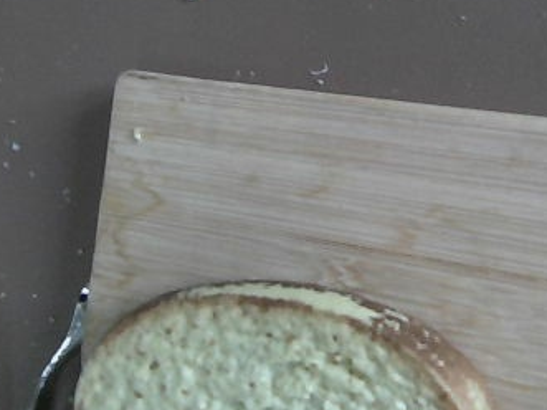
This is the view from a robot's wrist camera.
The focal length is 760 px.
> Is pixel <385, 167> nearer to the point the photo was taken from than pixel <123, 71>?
yep
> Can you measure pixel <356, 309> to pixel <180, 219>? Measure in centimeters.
~6.0 cm
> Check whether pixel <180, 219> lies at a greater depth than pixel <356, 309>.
yep
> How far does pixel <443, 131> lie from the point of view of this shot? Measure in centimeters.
~18.7 cm
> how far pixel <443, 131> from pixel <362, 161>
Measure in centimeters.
~2.2 cm
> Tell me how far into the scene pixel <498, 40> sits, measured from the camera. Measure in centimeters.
~19.7 cm
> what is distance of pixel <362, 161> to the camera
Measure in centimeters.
~19.5 cm
